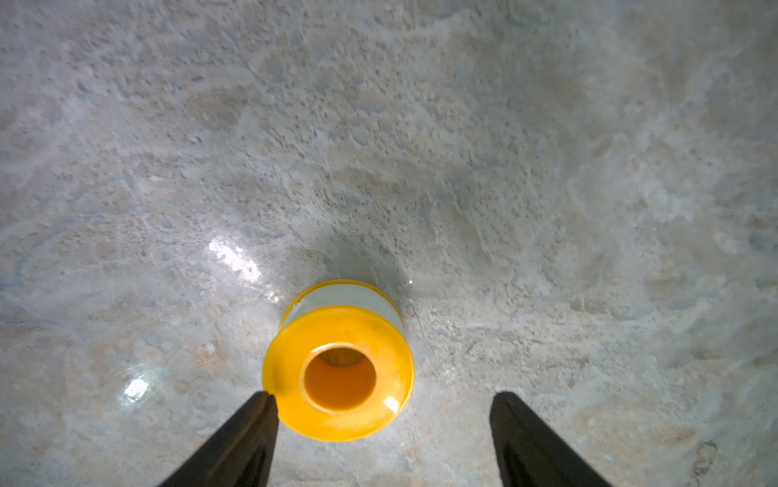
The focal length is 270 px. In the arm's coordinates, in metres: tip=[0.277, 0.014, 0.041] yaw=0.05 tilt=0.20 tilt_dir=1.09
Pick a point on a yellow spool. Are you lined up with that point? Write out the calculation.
Yellow spool: pixel (349, 328)
Spot straight below the gripper: (382, 382)
Gap right in the picture ≈ -0.011 m
Gap up in the picture ≈ 0.022 m
Picture right, in the arm's axes = (cos(yaw), sin(yaw)) = (cos(0.05), sin(0.05)) = (0.999, 0.050)
Picture up, in the arm's axes = (-sin(yaw), cos(yaw)) = (-0.050, 0.999)
Move = gap right · picture right + gap up · picture up = -0.011 · (0.999, 0.050) + 0.022 · (-0.050, 0.999) = (-0.012, 0.021) m
Target = tip + move = (0.277, 0.014) + (-0.012, 0.021) = (0.265, 0.035) m
Distance to move = √((-0.012)² + 0.021²) = 0.024 m
Lined up (within 0.02 m)? 0.024 ≥ 0.02, so no
